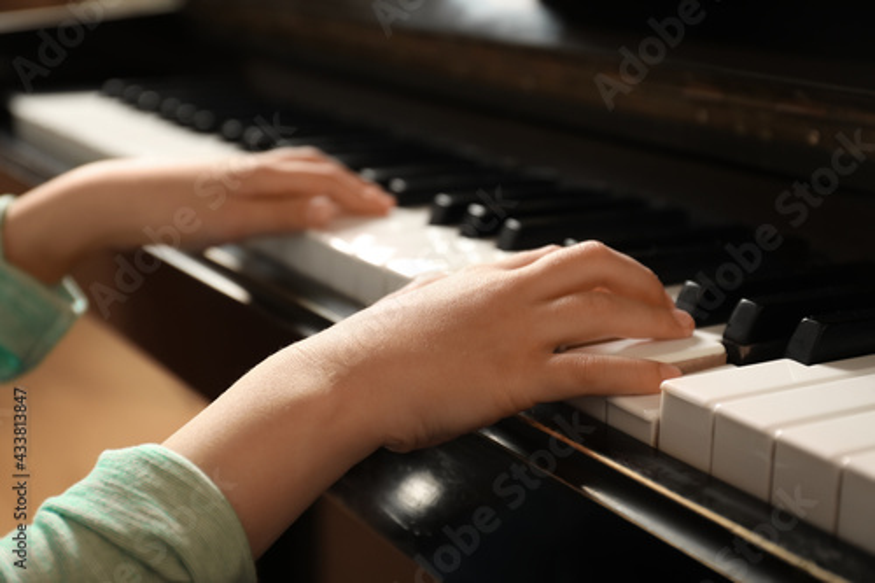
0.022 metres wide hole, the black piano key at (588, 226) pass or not yes
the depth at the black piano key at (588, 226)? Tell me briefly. The range from the camera to the black piano key at (588, 226) is 70.5 centimetres.
